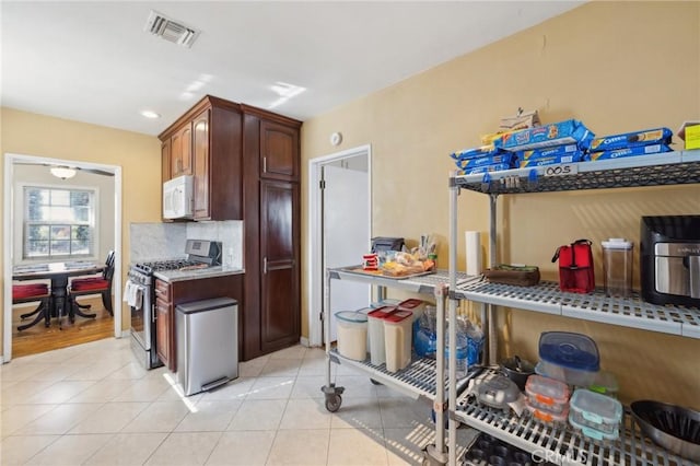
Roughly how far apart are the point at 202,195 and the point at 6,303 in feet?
7.30

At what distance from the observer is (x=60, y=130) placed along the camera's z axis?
124 inches

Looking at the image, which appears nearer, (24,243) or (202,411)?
(202,411)

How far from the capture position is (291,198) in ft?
10.6

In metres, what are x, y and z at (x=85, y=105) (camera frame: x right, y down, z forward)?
(-2.55, -1.23, 2.84)

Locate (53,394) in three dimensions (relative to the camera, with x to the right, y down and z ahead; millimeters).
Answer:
(-2327, 1264, 2303)

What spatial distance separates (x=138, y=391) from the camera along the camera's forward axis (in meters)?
2.35

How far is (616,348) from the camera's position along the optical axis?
146 centimetres

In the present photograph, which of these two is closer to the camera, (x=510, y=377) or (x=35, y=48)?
(x=510, y=377)

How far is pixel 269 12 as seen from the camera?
5.27 feet

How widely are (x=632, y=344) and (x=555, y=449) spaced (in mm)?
690

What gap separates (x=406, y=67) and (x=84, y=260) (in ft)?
20.7

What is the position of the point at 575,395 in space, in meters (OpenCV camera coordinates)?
(0.99, 0.72, 1.29)

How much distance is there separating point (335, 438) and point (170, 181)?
126 inches

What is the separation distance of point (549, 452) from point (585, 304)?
0.58 m

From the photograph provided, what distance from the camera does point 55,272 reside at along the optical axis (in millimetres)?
3926

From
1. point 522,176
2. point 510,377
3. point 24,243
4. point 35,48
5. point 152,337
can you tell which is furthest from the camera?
point 24,243

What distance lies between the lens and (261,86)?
2473 mm

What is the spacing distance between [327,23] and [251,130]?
1.50 meters

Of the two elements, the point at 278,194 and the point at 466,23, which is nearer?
the point at 466,23

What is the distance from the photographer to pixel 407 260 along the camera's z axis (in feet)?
6.20

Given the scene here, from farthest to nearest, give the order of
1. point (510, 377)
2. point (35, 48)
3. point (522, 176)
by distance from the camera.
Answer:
point (35, 48) > point (510, 377) > point (522, 176)

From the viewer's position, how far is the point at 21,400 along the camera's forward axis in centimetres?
221
